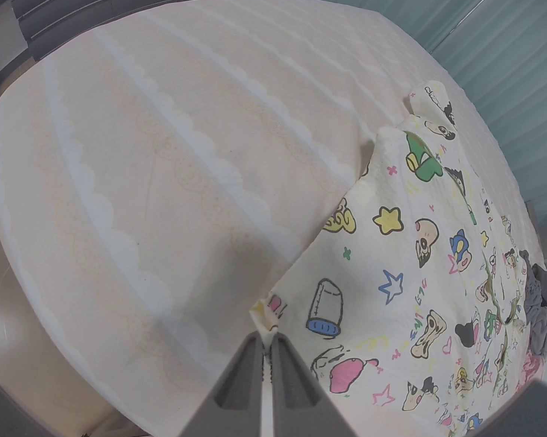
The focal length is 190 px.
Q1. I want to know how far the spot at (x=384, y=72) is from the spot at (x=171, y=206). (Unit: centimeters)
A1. 39.8

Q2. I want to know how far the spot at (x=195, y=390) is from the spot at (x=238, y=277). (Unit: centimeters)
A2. 7.5

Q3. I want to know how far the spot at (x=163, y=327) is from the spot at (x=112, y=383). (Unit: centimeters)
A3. 6.1

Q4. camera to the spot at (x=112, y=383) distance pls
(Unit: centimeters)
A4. 7.1

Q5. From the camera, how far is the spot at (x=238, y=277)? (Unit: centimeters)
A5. 10.7

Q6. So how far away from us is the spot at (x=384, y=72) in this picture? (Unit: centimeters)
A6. 27.0

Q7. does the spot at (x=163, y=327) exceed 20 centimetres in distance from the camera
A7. no

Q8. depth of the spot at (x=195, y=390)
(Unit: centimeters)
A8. 8.1

